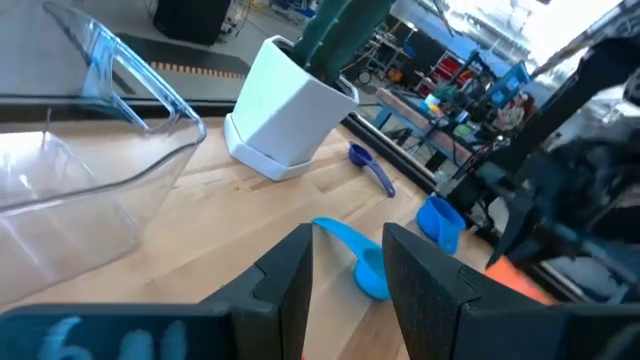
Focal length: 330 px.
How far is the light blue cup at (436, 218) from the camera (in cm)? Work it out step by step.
Actual size ≈ 7.8 cm
Edges: (423, 206), (458, 238)
Size in pixels = √((458 − 423)² + (238 − 206)²) = 47 px
Distance from the camera = focal length × actual size ÷ size in pixels = 330 × 7.8 ÷ 47 = 54.8 cm
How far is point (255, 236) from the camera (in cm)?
31.8
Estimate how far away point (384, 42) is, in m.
4.734
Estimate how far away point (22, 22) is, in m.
0.242
